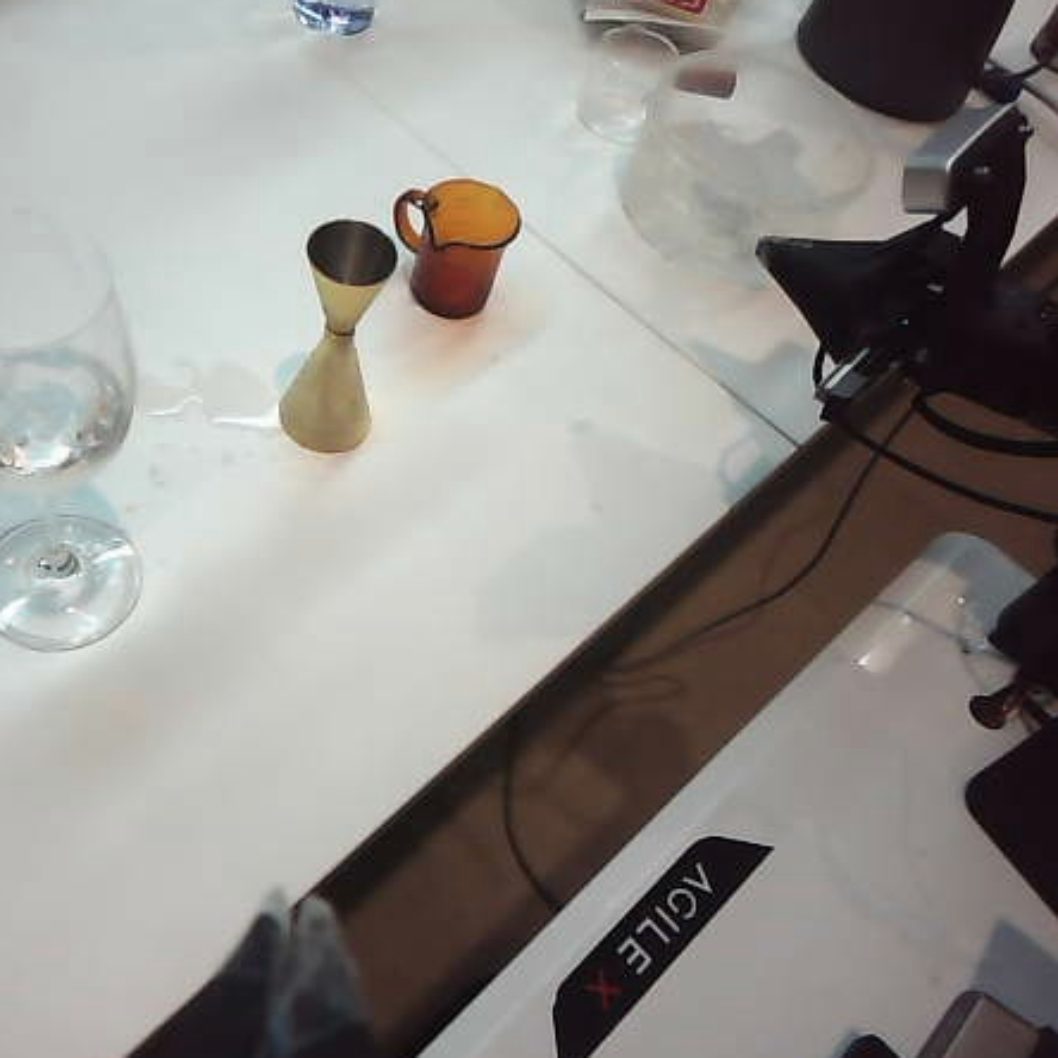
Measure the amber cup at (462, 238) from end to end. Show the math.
True size ≈ 7.6 cm
Endpoints: (447, 182), (480, 307)
Size in the image = sqrt((480 - 447)^2 + (307 - 182)^2) = 129 px
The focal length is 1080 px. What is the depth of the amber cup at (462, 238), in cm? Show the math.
Distance = focal length * true size / size in the image = 1080 * 7.6 / 129 = 63.6 cm
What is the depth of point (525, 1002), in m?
0.468
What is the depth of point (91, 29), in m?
0.759
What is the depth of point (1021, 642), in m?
0.601
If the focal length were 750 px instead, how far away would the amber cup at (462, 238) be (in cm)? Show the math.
Distance = focal length * true size / size in the image = 750 * 7.6 / 129 = 44.2 cm
